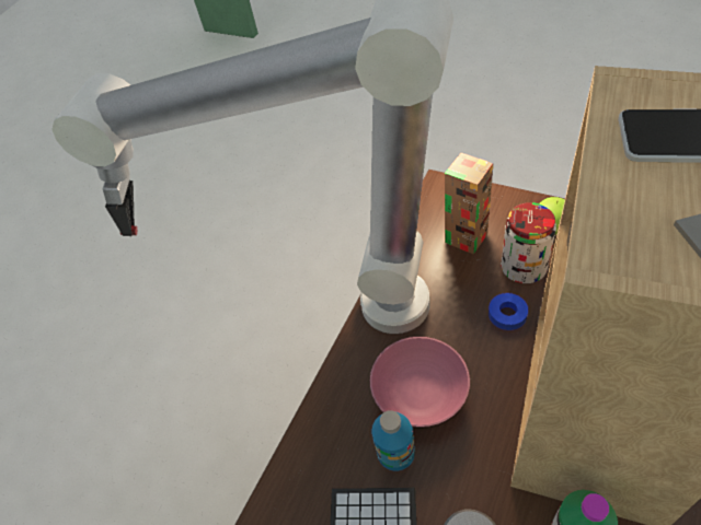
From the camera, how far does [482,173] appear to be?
104.5cm

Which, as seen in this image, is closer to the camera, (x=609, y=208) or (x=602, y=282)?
(x=602, y=282)

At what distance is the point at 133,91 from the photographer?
33.08 inches

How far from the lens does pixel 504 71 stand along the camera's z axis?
8.626ft

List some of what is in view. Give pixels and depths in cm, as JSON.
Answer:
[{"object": "jar", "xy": [528, 242], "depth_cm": 102.3}, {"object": "bottle", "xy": [585, 510], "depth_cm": 71.1}, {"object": "box", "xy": [467, 202], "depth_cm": 107.9}]

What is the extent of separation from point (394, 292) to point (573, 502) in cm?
41.6

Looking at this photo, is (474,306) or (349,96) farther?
(349,96)

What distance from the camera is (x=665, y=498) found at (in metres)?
0.744

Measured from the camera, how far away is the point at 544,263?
42.42 inches

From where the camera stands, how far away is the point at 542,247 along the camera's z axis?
1033 millimetres

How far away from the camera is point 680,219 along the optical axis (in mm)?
504

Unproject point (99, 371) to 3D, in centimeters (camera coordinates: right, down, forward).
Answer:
(-81.8, 35.5, 188.7)

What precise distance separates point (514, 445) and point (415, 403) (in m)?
0.171

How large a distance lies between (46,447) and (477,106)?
2051mm

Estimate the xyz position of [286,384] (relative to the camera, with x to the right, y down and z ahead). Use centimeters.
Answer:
(-19.6, 37.3, 177.0)

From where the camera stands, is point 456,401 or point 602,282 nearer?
point 602,282

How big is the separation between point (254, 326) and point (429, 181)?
2.858 feet

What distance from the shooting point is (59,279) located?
2167mm
